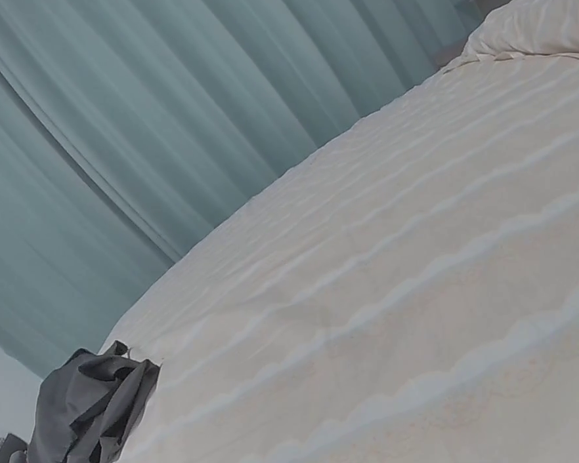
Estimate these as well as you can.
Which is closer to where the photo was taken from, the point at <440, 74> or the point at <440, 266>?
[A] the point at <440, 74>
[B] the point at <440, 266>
B
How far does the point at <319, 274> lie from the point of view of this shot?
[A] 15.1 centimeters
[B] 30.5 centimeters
B
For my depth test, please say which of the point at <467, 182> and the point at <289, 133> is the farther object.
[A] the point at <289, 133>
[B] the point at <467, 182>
A
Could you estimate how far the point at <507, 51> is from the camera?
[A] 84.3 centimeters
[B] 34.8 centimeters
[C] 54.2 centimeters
C
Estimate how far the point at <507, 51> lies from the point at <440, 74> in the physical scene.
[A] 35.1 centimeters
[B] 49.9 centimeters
A
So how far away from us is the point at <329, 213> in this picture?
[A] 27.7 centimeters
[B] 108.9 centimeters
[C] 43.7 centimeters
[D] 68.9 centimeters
C
